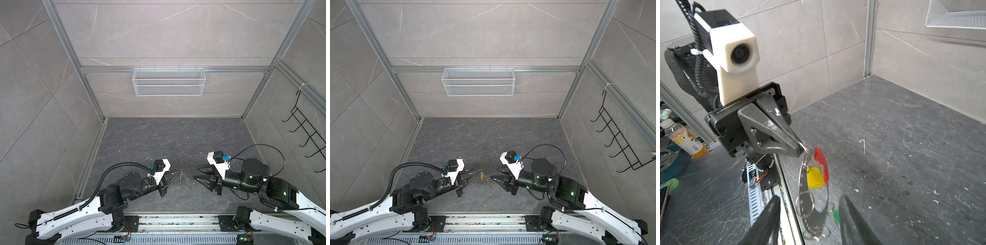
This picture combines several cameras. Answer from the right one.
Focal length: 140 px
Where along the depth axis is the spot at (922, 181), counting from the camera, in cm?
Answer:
43.2
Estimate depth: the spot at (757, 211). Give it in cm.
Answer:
41.9
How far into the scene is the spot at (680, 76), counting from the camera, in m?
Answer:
0.173
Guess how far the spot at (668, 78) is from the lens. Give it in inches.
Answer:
19.4
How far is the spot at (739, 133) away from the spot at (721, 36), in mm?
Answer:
103
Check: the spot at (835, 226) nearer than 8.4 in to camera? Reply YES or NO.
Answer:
NO
